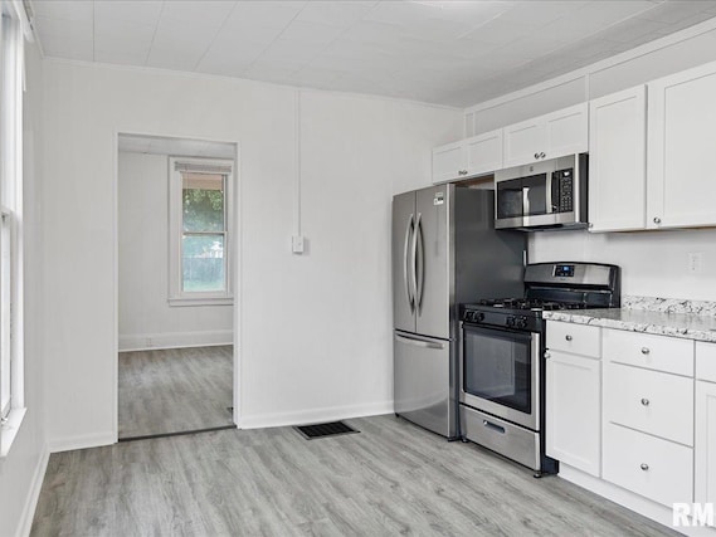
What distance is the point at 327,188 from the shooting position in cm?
465

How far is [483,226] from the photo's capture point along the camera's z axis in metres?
4.13

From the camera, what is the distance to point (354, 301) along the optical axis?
15.6 feet

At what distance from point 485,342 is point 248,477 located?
166 centimetres

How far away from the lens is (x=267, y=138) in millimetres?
4463

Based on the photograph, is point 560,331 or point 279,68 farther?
point 279,68

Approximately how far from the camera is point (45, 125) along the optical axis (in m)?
3.87

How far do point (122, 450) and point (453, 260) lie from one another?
2501 millimetres

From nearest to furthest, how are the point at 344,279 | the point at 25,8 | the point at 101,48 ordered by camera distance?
the point at 25,8 < the point at 101,48 < the point at 344,279

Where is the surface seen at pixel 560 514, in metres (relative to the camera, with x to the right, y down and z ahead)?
(0.98, 1.19, 2.84)

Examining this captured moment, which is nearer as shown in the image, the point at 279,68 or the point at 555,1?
the point at 555,1

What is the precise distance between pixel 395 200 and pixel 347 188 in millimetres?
394

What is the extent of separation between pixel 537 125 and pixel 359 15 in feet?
4.51

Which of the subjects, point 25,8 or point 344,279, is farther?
point 344,279

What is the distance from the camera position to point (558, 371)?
3.28 metres

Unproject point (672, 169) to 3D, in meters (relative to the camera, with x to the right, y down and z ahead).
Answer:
(1.57, -0.50, 2.94)

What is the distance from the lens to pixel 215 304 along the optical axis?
26.9 feet

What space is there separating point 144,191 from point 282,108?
396 centimetres

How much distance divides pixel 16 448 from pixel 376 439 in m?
2.28

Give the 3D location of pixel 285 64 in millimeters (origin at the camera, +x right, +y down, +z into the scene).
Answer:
(-491, -1374, 4021)

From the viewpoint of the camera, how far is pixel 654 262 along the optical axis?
3.39 meters

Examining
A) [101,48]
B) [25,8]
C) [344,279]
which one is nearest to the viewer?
[25,8]

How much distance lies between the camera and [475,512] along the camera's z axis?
289cm
